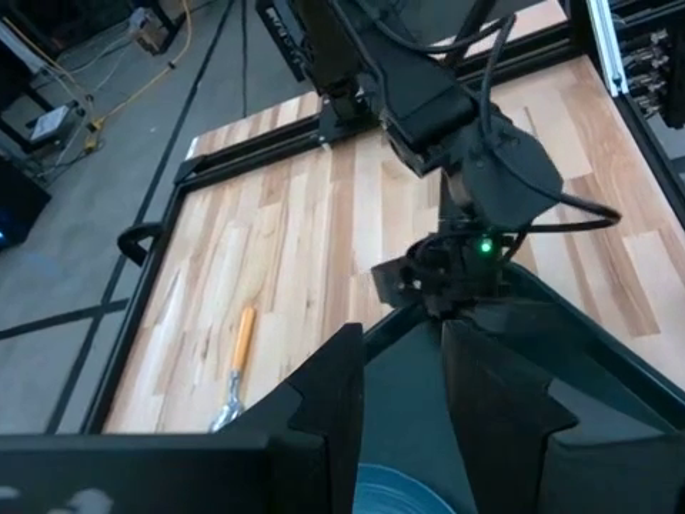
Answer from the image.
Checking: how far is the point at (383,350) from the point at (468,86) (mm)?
Approximately 444 mm.
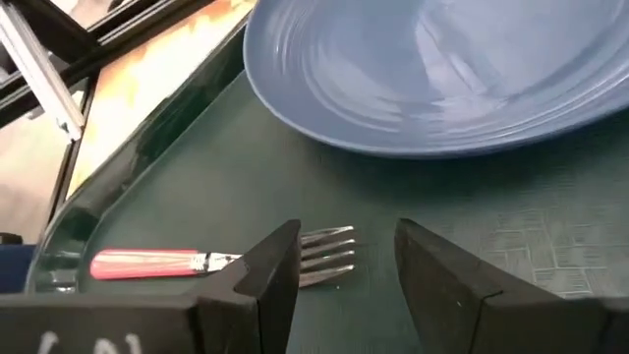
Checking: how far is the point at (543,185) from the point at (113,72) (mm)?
Approximately 419 mm.
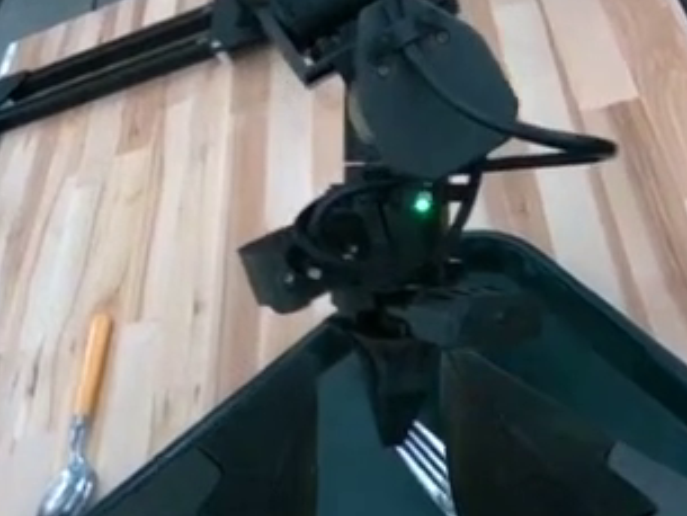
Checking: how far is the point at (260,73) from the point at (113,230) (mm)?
Approximately 219 mm.
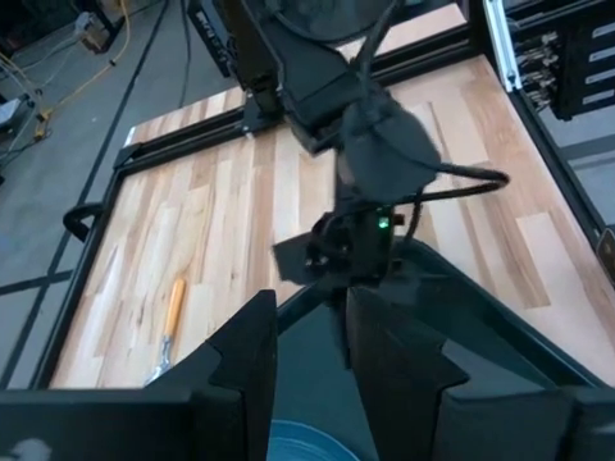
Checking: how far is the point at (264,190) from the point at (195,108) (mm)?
Approximately 384 mm.
